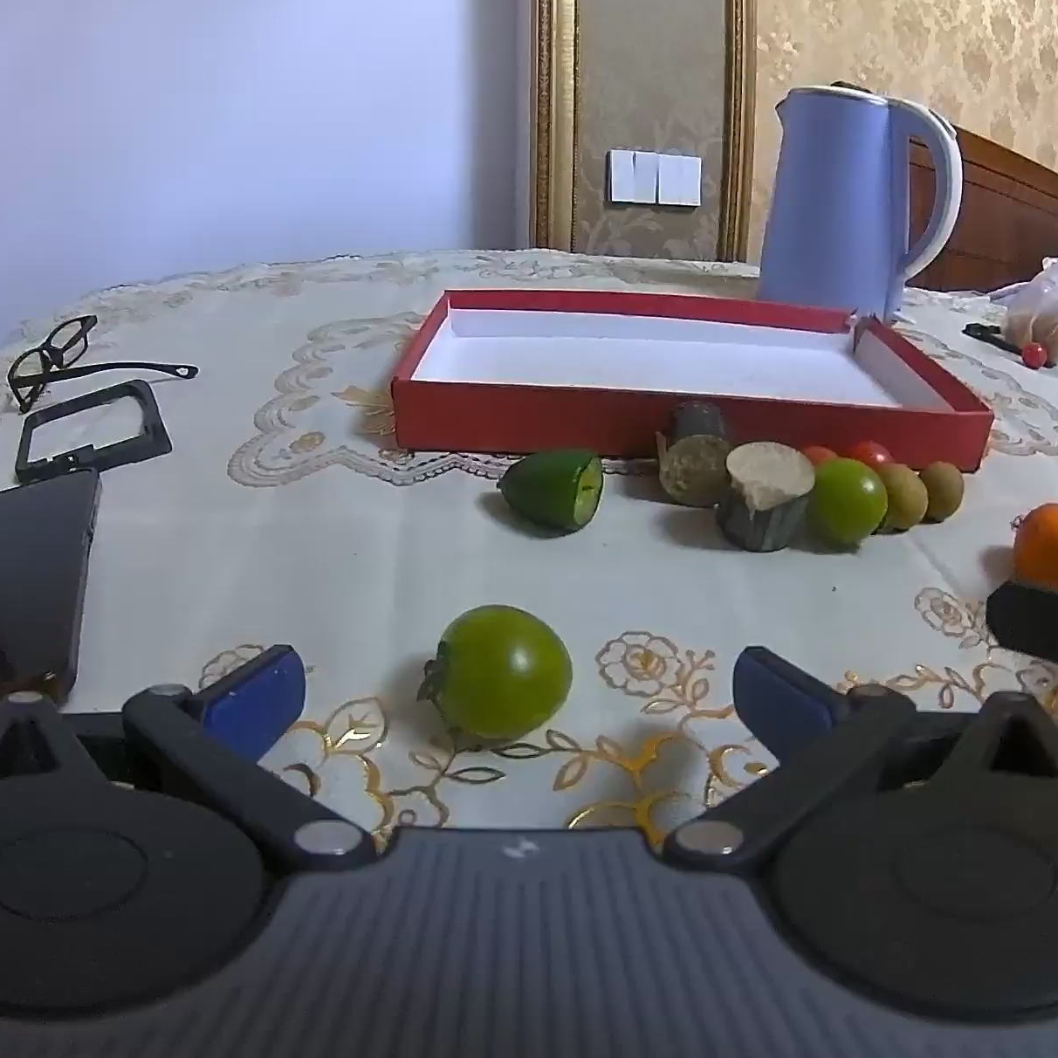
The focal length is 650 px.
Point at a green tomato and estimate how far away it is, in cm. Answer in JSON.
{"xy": [846, 498], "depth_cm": 22.3}
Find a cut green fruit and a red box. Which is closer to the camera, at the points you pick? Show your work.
Cut green fruit: pixel (555, 490), depth ≈ 23.4 cm
Red box: pixel (517, 360), depth ≈ 40.7 cm
Compare the depths: 23.4 < 40.7
Answer: cut green fruit
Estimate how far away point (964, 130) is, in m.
1.083
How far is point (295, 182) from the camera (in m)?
0.927
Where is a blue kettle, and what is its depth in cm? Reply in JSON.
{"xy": [836, 245], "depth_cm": 51.5}
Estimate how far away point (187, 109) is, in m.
0.810
